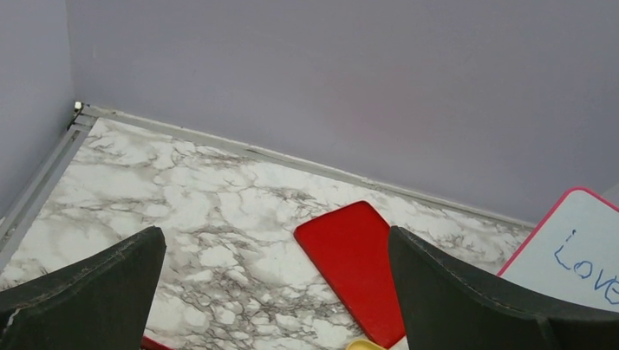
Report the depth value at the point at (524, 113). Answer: 76.4 centimetres
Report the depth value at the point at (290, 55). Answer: 66.7 centimetres
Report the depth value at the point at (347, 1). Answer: 60.7 centimetres
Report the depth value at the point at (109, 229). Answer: 54.1 centimetres
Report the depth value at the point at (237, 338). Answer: 50.3 centimetres
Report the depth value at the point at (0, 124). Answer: 48.5 centimetres
